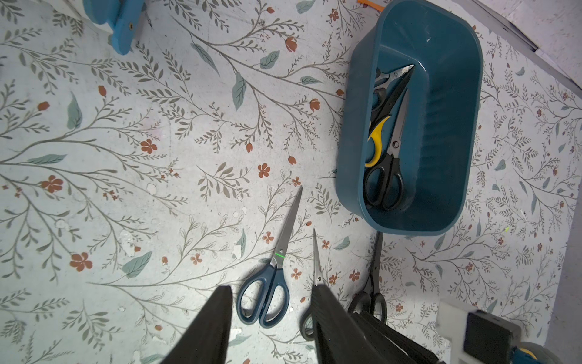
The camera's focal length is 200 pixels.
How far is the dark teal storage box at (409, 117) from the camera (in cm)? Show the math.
Actual span ≈ 17.0 cm
Edges: (344, 108), (475, 126)
Span in the image = √((475 - 344)² + (126 - 108)²) = 132 px
Distance = focal length · actual span / span in the image = 200 · 17.0 / 132 = 25.8 cm
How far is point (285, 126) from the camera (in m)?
0.24
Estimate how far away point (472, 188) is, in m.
0.33
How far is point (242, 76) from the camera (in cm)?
22.6
